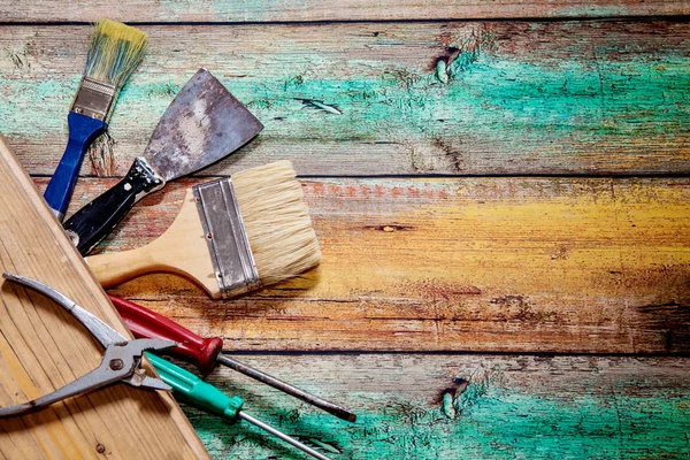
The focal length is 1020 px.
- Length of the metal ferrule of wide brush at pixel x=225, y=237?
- 9.9 centimetres.
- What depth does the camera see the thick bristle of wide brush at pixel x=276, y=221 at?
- 88.9 centimetres.
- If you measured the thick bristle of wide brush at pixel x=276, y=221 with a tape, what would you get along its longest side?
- 9.9 centimetres.
